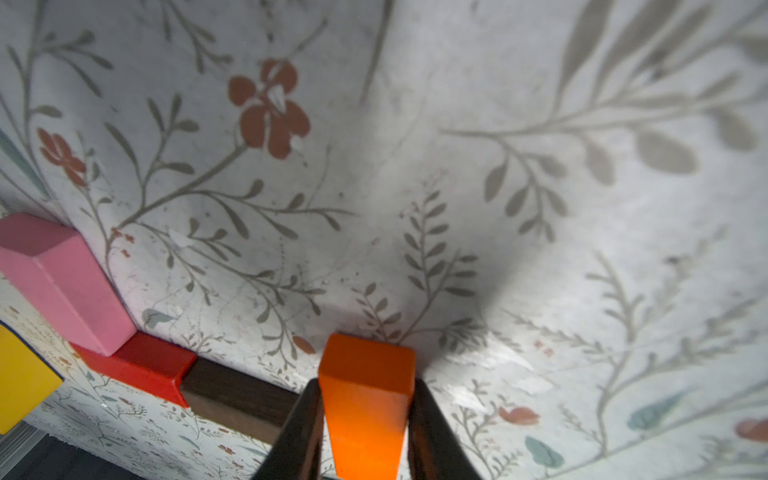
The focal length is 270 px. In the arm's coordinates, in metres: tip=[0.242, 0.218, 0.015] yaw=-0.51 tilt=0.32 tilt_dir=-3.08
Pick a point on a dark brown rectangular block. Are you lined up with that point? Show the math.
Dark brown rectangular block: pixel (237, 399)
Going straight down, the gripper lands at: (374, 389)
Offset right in the image ≈ -0.066 m
Offset up in the image ≈ -0.036 m
Image right, in the arm's axes = (cos(yaw), sin(yaw)) = (cos(-0.51), sin(-0.51)) = (0.873, -0.488)
Image up, in the arm's axes = (-sin(yaw), cos(yaw)) = (0.488, 0.873)
Move = offset right × image right + offset up × image up = -0.066 × (0.873, -0.488) + (-0.036) × (0.488, 0.873) = (-0.075, 0.001) m
Goal = tip + move = (0.242, 0.218) + (-0.075, 0.001) = (0.167, 0.219) m
Distance to move = √((-0.075)² + 0.001²) = 0.075 m
Lined up (within 0.02 m)? 0.075 ≥ 0.02, so no
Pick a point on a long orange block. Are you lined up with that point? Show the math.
Long orange block: pixel (366, 394)
Going straight down, the gripper lands at: (374, 389)
Offset right in the image ≈ -0.001 m
Offset up in the image ≈ 0.012 m
Image right, in the arm's axes = (cos(yaw), sin(yaw)) = (cos(-0.51), sin(-0.51)) = (0.873, -0.488)
Image up, in the arm's axes = (-sin(yaw), cos(yaw)) = (0.488, 0.873)
Move = offset right × image right + offset up × image up = -0.001 × (0.873, -0.488) + 0.012 × (0.488, 0.873) = (0.005, 0.011) m
Goal = tip + move = (0.242, 0.218) + (0.005, 0.011) = (0.247, 0.229) m
Distance to move = √(0.005² + 0.011²) = 0.012 m
Lined up (within 0.02 m)? 0.012 < 0.02, so yes
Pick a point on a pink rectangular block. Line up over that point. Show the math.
Pink rectangular block: pixel (63, 282)
Going straight down, the gripper lands at: (374, 389)
Offset right in the image ≈ -0.121 m
Offset up in the image ≈ 0.023 m
Image right, in the arm's axes = (cos(yaw), sin(yaw)) = (cos(-0.51), sin(-0.51)) = (0.873, -0.488)
Image up, in the arm's axes = (-sin(yaw), cos(yaw)) = (0.488, 0.873)
Move = offset right × image right + offset up × image up = -0.121 × (0.873, -0.488) + 0.023 × (0.488, 0.873) = (-0.094, 0.079) m
Goal = tip + move = (0.242, 0.218) + (-0.094, 0.079) = (0.148, 0.297) m
Distance to move = √((-0.094)² + 0.079²) = 0.123 m
Lined up before moving (within 0.02 m)? 0.123 ≥ 0.02, so no
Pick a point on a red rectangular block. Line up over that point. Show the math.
Red rectangular block: pixel (137, 366)
Going straight down, the gripper lands at: (374, 389)
Offset right in the image ≈ -0.116 m
Offset up in the image ≈ -0.027 m (measured parallel to the ground, though from here the point appears above the landing spot)
Image right, in the arm's axes = (cos(yaw), sin(yaw)) = (cos(-0.51), sin(-0.51)) = (0.873, -0.488)
Image up, in the arm's axes = (-sin(yaw), cos(yaw)) = (0.488, 0.873)
Move = offset right × image right + offset up × image up = -0.116 × (0.873, -0.488) + (-0.027) × (0.488, 0.873) = (-0.114, 0.033) m
Goal = tip + move = (0.242, 0.218) + (-0.114, 0.033) = (0.128, 0.251) m
Distance to move = √((-0.114)² + 0.033²) = 0.119 m
Lined up before moving (within 0.02 m)? 0.119 ≥ 0.02, so no
